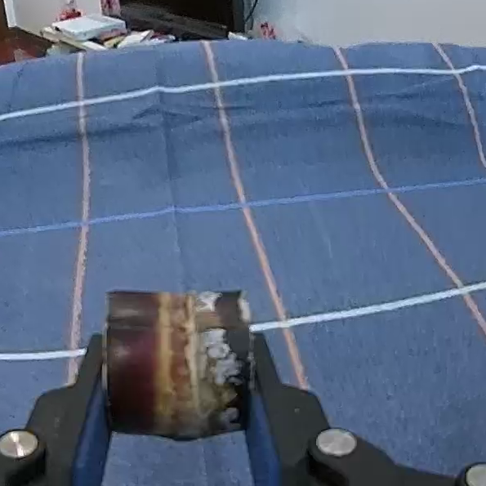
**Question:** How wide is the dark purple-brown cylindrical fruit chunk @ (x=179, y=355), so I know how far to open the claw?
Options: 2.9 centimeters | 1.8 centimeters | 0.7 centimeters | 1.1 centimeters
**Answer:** 2.9 centimeters

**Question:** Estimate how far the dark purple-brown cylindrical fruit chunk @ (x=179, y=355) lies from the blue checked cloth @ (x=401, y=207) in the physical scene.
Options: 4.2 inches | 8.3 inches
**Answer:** 8.3 inches

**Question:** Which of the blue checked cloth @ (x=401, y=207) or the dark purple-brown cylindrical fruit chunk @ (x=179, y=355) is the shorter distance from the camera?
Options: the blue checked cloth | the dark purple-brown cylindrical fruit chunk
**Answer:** the dark purple-brown cylindrical fruit chunk

